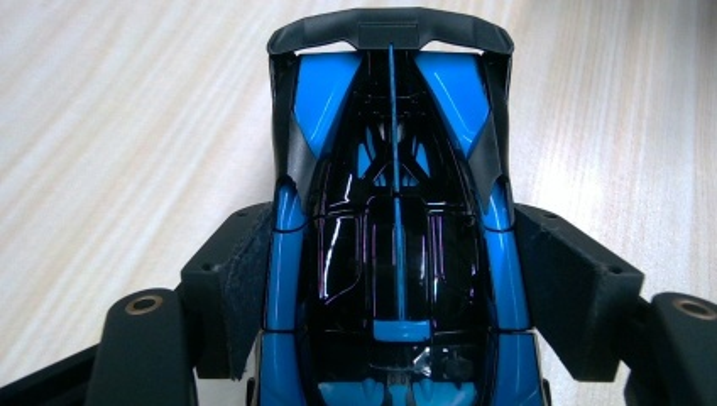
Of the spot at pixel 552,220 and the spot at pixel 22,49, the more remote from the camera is the spot at pixel 22,49.
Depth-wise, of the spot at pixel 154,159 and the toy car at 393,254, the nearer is the toy car at 393,254.
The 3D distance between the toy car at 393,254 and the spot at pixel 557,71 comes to 130mm.
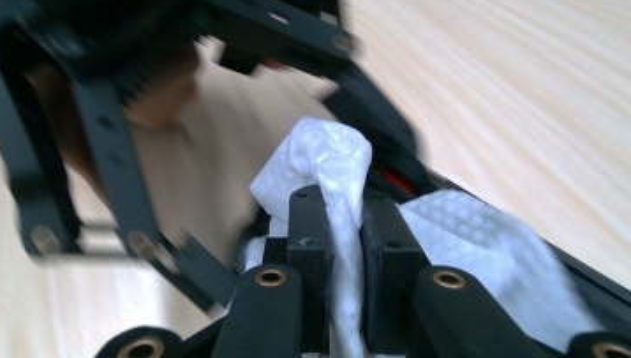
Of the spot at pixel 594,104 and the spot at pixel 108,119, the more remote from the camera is the spot at pixel 594,104.
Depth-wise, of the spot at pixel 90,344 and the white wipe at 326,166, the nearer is the white wipe at 326,166.
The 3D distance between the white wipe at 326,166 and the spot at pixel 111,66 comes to 67mm.
